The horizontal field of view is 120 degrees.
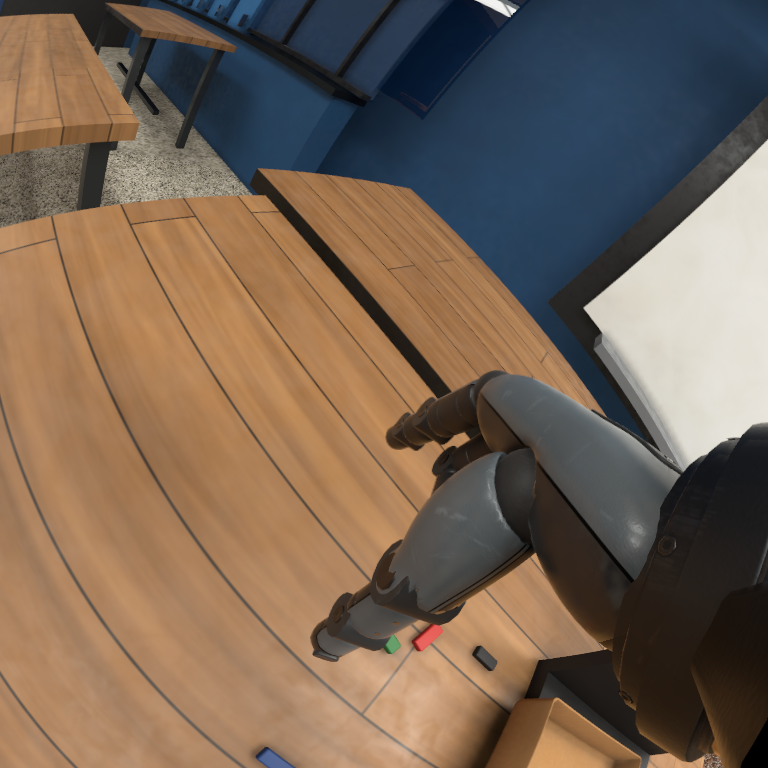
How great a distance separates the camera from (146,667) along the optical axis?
159 millimetres

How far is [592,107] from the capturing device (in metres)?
1.201

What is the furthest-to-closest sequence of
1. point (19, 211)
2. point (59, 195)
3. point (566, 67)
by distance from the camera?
point (566, 67), point (59, 195), point (19, 211)

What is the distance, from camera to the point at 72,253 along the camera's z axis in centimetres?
28.4

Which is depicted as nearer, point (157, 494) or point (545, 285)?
point (157, 494)

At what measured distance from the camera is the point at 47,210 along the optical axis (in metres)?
1.004

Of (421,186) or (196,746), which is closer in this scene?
(196,746)

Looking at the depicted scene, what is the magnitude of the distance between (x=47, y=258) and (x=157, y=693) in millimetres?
417

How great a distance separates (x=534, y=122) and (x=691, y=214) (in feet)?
2.935

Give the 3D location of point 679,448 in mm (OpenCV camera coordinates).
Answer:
(1326, 289, 1259)

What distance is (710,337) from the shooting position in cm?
105.7

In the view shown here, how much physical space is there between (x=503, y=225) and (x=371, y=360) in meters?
1.588

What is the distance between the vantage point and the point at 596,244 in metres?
1.473

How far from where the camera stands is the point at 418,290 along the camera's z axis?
660 millimetres

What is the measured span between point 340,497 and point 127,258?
0.352 metres

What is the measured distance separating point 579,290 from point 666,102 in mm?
1104

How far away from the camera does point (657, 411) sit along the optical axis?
1.284 metres

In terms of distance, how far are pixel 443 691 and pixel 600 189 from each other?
190.0 centimetres

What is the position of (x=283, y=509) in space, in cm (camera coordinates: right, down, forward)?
(-8.6, 10.8, 29.6)

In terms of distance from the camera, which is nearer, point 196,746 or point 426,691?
point 196,746

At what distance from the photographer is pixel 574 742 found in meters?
0.254

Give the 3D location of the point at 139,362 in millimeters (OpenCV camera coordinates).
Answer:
(-223, -20, 284)

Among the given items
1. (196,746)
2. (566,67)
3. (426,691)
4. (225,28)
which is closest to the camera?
(196,746)
